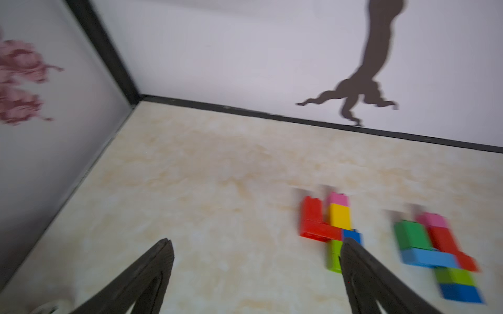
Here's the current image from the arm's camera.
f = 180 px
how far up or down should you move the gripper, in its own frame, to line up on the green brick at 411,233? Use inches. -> The gripper should go 6.6 in down.
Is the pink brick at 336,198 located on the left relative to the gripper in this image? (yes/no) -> No.
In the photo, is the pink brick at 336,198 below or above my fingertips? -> The pink brick at 336,198 appears above the fingertips in the photo.
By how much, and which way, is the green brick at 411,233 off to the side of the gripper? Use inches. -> About 10.7 in to the right.
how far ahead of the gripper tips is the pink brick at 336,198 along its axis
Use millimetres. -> About 188 mm, forward only.
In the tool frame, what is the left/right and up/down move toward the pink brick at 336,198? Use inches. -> Go 6.0 in to the right and 5.2 in down.
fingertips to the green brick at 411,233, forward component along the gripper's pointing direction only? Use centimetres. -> It's 14.6 cm.
